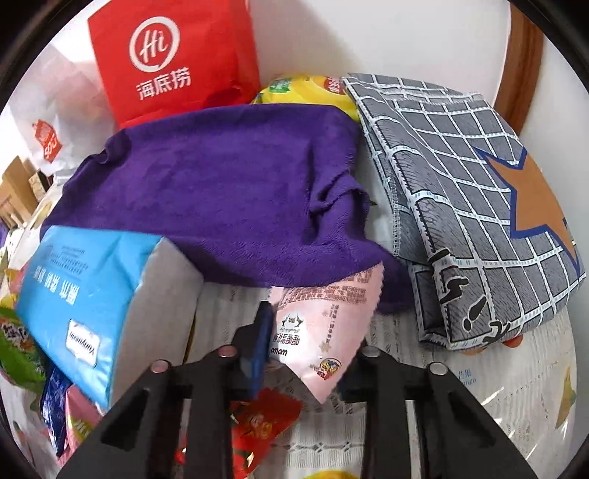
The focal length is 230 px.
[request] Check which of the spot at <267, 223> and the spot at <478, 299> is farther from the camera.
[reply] Ranking the spot at <267, 223> and the spot at <478, 299> by depth, the farther comes out as the spot at <267, 223>.
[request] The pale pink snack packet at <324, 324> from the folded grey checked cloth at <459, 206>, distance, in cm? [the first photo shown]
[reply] The distance from the pale pink snack packet at <324, 324> to the folded grey checked cloth at <459, 206> is 13 centimeters.
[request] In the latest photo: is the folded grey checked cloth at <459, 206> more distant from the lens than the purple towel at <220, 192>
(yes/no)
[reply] no
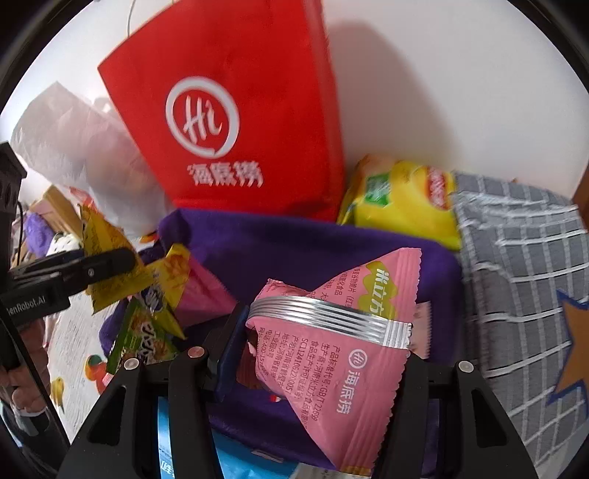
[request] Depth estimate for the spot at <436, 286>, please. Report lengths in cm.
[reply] The depth of the spot at <436, 286> is 17 centimeters.
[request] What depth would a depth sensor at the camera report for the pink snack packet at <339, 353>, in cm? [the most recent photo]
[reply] The depth of the pink snack packet at <339, 353> is 7 centimeters.
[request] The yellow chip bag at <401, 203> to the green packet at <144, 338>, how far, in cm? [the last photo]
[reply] The yellow chip bag at <401, 203> and the green packet at <144, 338> sit about 28 centimeters from each other.
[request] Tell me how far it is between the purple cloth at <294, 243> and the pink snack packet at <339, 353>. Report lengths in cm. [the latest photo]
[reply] The Euclidean distance from the purple cloth at <294, 243> to the pink snack packet at <339, 353> measures 18 centimeters.
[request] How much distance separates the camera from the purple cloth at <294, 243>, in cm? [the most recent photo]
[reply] The z-distance from the camera to the purple cloth at <294, 243> is 24 centimeters.
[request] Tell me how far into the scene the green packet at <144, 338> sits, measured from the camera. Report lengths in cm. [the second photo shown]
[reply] Looking through the camera, the green packet at <144, 338> is about 15 centimeters away.
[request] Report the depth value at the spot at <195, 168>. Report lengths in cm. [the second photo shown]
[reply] The z-distance from the camera to the spot at <195, 168> is 22 centimeters.
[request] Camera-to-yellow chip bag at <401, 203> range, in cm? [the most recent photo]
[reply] The yellow chip bag at <401, 203> lies at roughly 21 centimeters from the camera.
